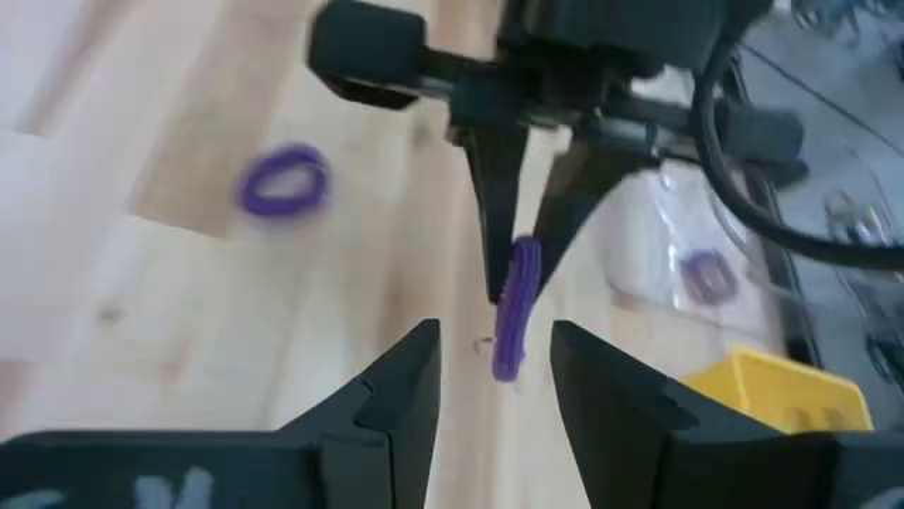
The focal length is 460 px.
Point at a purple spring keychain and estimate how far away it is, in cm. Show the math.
Pixel: (523, 280)
Opposite edges: (500, 381), (529, 238)
Apparent span = sqrt((529 - 500)**2 + (381 - 238)**2) = 146 px
Actual span ~ 5.8 cm
Distance = focal length * actual span / apparent span = 460 * 5.8 / 146 = 18.3 cm
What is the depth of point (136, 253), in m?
0.21
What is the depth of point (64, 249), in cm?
20.2
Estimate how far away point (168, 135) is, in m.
0.24
